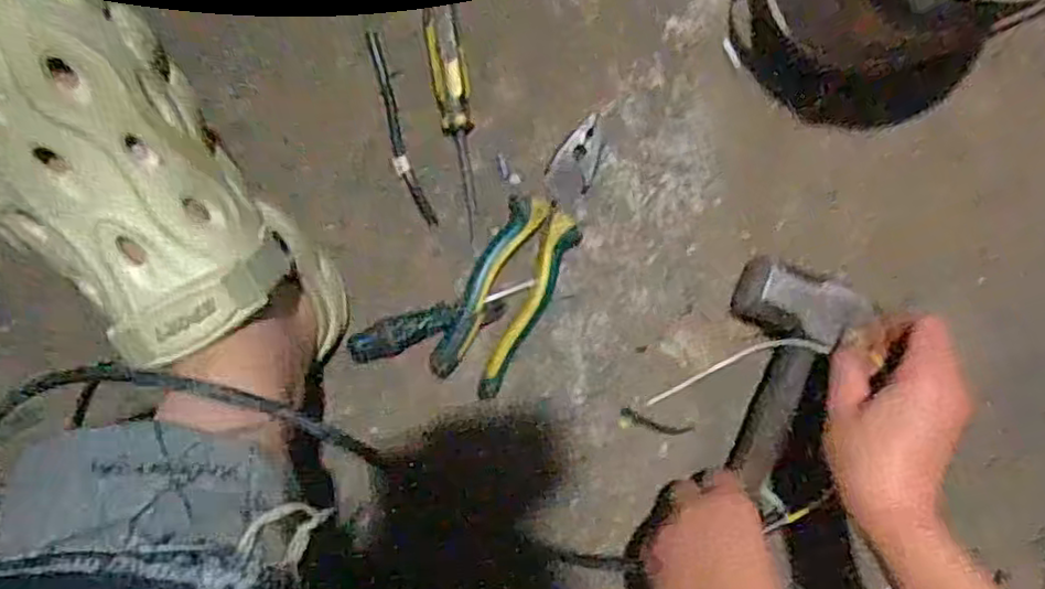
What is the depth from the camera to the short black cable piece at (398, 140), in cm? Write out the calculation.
Opposite edges: (365, 31), (429, 224)
True span across the view: about 13.4 cm
Apparent span = sqrt((429 - 365)^2 + (224 - 31)^2) = 203 px
Focal length: about 730 px
Depth = focal length * true span / apparent span = 730 * 13.4 / 203 = 48.2 cm
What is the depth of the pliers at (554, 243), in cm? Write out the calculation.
Opposite edges: (582, 122), (451, 373)
True span across the view: about 18.7 cm
Apparent span = sqrt((582 - 451)^2 + (373 - 122)^2) = 283 px
Depth = focal length * true span / apparent span = 730 * 18.7 / 283 = 48.2 cm
